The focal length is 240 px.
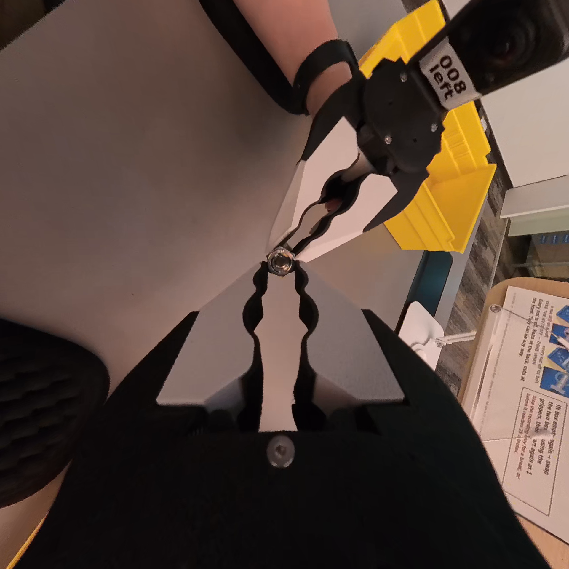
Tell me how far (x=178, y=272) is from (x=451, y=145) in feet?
1.72

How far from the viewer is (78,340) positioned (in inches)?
8.39

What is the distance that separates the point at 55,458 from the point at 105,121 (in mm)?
292

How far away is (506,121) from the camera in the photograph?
2.28 meters

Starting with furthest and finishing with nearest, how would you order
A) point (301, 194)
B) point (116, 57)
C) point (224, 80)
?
1. point (224, 80)
2. point (116, 57)
3. point (301, 194)

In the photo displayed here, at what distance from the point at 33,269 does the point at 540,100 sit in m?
3.43

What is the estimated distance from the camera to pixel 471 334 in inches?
16.21

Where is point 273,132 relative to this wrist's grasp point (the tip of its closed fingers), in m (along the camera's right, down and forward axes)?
(-0.013, -0.185, 0.158)

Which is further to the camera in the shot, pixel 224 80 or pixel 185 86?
pixel 224 80

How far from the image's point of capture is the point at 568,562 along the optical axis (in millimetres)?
240

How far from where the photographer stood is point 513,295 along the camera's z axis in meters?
0.36

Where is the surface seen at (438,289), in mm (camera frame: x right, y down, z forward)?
(351, 11, 544)

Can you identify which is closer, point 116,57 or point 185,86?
point 116,57

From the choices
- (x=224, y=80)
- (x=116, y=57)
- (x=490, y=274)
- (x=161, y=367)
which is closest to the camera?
(x=161, y=367)

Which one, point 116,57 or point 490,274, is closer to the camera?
point 116,57

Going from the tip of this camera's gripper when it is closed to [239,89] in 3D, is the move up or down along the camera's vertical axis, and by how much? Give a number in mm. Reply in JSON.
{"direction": "up", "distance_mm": 220}

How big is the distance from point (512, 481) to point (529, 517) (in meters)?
0.03

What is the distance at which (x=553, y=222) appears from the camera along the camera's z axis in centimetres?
258.1

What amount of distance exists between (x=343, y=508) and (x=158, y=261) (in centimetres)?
25.4

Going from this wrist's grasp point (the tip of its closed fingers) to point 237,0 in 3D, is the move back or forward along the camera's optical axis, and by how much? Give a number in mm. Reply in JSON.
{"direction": "forward", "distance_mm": 86}

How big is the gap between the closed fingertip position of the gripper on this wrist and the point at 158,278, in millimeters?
158

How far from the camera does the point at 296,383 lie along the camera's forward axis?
0.33 meters

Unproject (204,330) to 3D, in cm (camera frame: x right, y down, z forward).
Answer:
(-2.9, 1.6, 8.6)

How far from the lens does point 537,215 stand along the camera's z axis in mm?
2692

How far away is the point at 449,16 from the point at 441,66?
287.3 cm

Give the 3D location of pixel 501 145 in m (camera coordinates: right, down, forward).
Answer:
(2.248, -1.437, 2.472)

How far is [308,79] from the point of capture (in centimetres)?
23.7
